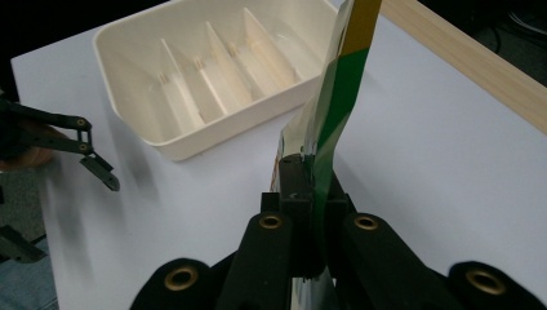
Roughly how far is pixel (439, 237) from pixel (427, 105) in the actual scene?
16 cm
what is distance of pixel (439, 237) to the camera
26 cm
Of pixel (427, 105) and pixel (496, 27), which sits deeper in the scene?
pixel (496, 27)
